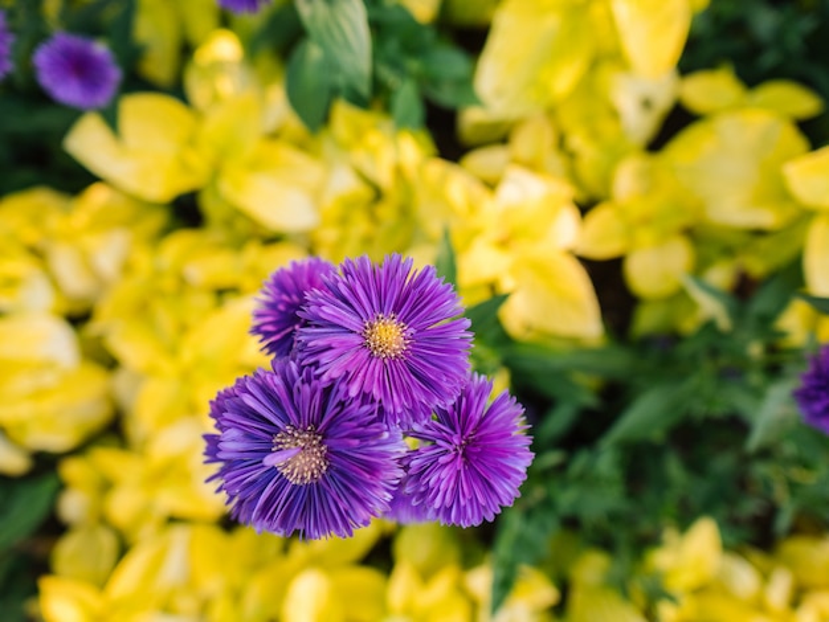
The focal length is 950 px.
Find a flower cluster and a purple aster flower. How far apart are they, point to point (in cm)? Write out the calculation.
Flower cluster: at (364, 408), depth ≈ 15.9 cm
Purple aster flower: at (301, 454), depth ≈ 16.0 cm
Gap across the image ≈ 1.3 cm
Depth gap = 16.0 - 15.9 = 0.1 cm
Total distance = √(gap across the image² + depth gap²) = √(1.3² + 0.1²) = 1.3 cm
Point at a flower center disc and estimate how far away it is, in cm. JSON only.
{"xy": [305, 457], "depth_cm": 16.1}
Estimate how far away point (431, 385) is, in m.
0.163
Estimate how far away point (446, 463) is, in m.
0.164
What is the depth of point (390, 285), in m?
0.165
